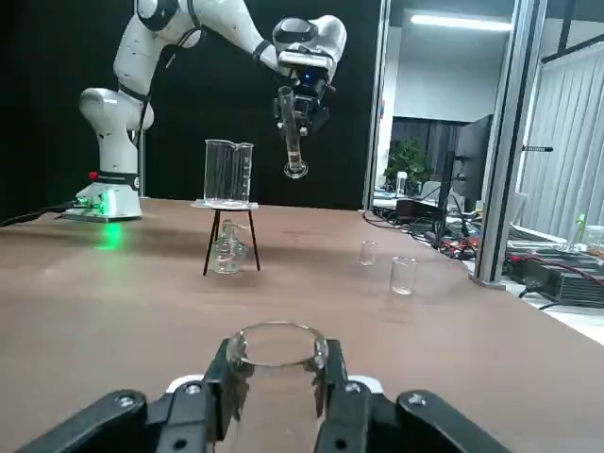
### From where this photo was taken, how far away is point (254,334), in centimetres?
approx. 15.1 cm

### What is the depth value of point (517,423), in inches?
approx. 12.8 in

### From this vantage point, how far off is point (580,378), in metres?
approx. 0.410 m

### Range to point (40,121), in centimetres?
approx. 107.8 cm

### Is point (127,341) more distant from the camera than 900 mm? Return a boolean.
false

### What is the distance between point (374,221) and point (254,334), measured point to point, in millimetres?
approx. 1462 mm

